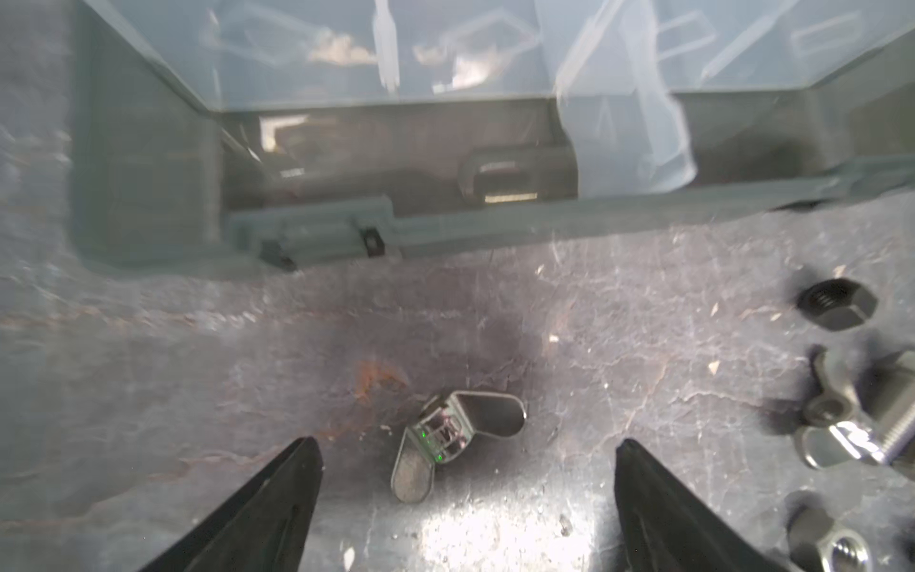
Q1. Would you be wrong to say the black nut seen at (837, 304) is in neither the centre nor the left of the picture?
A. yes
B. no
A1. B

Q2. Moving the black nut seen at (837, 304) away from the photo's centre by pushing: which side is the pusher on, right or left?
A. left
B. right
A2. A

